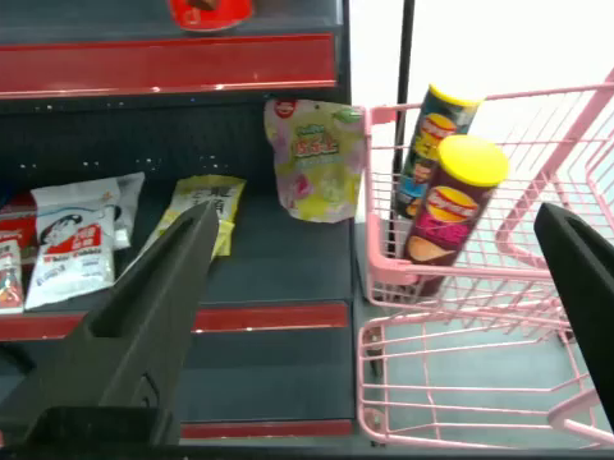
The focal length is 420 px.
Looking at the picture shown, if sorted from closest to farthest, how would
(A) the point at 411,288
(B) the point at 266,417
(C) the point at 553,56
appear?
1. (A) the point at 411,288
2. (B) the point at 266,417
3. (C) the point at 553,56

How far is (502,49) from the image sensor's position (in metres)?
2.256

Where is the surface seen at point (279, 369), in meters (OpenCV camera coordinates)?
(-0.063, 0.325, 0.981)

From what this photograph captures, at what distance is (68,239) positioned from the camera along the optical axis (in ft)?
2.367

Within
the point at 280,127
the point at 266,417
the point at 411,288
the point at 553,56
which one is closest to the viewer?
the point at 411,288

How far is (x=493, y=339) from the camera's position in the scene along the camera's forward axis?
110.2 cm

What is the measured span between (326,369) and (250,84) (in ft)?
2.504

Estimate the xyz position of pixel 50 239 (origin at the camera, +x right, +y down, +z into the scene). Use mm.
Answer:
(-418, 16, 724)

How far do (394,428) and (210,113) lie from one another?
2.570 ft

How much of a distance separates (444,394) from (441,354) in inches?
3.95

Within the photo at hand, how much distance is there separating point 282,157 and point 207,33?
1.253ft

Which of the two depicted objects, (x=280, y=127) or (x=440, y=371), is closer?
(x=280, y=127)

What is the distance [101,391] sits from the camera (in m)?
0.068

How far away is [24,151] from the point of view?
813 mm

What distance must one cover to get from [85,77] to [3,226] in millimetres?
528

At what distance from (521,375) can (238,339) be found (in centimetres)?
72.5

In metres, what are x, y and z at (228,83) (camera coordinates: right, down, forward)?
(-0.065, -0.121, 0.354)

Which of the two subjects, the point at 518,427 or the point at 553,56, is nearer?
the point at 518,427

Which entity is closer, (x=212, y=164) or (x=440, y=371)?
(x=212, y=164)

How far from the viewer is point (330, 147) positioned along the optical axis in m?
0.687

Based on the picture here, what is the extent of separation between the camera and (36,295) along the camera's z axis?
69.4cm

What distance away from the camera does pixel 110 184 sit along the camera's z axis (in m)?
0.767

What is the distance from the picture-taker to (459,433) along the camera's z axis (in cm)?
95.4
